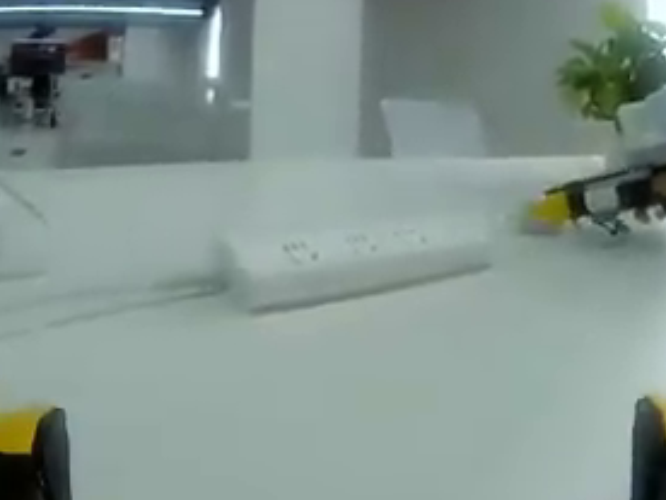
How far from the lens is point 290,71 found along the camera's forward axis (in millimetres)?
2825

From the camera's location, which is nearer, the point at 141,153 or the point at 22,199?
the point at 22,199

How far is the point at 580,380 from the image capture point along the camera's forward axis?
0.23 m

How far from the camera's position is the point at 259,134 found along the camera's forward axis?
2.81 m

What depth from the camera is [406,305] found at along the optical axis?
1.037 feet

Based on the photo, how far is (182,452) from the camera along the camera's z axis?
0.17m

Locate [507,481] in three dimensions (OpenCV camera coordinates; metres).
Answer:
(0.062, 0.085, 0.164)

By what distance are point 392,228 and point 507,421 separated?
190 millimetres

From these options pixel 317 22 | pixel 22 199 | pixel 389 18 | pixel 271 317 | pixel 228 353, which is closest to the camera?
pixel 228 353

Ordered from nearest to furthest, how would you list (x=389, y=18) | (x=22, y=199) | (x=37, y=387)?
(x=37, y=387) < (x=22, y=199) < (x=389, y=18)

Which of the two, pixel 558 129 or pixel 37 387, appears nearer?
pixel 37 387

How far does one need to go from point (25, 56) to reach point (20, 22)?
1.048ft

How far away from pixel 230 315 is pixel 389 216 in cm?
29.6

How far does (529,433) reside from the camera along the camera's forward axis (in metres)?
0.19

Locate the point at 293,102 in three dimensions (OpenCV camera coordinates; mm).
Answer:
(-233, -848, 2877)

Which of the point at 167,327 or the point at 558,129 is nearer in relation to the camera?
the point at 167,327

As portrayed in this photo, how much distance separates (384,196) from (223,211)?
22.0 centimetres

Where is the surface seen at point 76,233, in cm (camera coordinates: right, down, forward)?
(-20.5, -0.8, 37.3)

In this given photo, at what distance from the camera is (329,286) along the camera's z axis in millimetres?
307

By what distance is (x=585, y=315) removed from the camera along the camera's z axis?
0.991ft

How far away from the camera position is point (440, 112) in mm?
1577

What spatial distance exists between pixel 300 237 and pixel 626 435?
230 millimetres

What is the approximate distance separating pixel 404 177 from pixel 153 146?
2.200 ft
